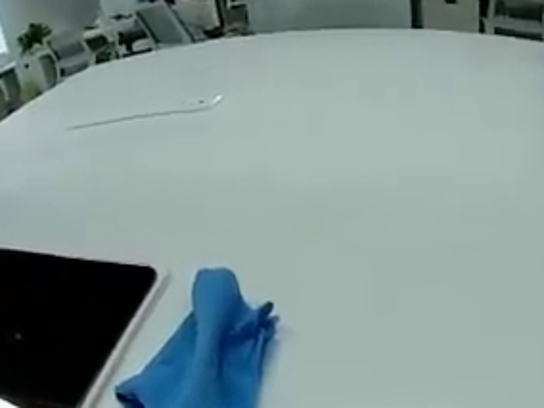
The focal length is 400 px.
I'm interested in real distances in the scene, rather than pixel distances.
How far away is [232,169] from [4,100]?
4.494m

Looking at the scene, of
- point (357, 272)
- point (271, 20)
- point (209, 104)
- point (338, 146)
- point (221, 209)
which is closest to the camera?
point (357, 272)

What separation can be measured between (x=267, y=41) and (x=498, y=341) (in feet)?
3.196

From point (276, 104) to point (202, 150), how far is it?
0.494 feet

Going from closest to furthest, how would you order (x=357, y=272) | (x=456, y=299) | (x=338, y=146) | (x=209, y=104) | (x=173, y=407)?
(x=173, y=407)
(x=456, y=299)
(x=357, y=272)
(x=338, y=146)
(x=209, y=104)

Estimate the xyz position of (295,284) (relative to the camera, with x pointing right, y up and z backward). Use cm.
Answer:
(1.6, -5.2, -25.6)

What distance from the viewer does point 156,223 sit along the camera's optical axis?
34.4cm

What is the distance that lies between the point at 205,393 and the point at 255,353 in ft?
0.134

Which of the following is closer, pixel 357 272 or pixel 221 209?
pixel 357 272

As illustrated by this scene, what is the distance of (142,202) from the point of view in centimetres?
38.0

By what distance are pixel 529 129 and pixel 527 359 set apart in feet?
1.115

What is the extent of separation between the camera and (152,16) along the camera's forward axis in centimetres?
245.8

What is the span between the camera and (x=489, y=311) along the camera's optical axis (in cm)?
21.3

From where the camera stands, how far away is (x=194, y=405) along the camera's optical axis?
6.68 inches

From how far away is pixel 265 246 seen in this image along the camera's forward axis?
0.965 feet

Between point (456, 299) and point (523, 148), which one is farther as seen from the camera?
point (523, 148)

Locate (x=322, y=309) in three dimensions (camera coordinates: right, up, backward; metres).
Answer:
(0.031, -0.063, -0.235)

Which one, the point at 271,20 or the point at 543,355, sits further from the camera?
the point at 271,20

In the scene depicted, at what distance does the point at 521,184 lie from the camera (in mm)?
319

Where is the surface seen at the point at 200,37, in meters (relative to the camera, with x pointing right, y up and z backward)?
(-0.449, 1.089, -2.423)

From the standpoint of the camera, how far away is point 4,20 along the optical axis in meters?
3.954

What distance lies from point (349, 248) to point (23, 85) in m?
4.131

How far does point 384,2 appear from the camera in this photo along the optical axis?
1.051 m
